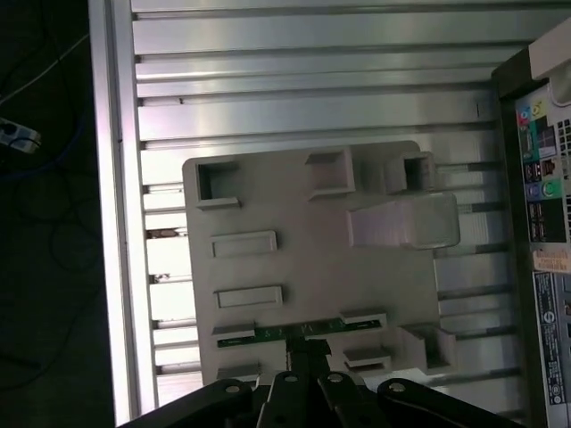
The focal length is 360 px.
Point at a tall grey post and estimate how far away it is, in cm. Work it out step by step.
Location: (403, 222)
Endpoints: (402, 199), (405, 247)
Apparent span = √((405 − 402)² + (247 − 199)²) = 48 px
True span ≈ 2.5 cm
Depth = focal length × true span ÷ apparent span = 360 × 2.5 ÷ 48 = 18.8 cm
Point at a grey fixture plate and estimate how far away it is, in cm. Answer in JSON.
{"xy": [312, 259], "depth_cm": 31.4}
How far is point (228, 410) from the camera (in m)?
0.103
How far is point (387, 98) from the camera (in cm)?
33.4
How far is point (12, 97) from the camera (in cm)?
109.0
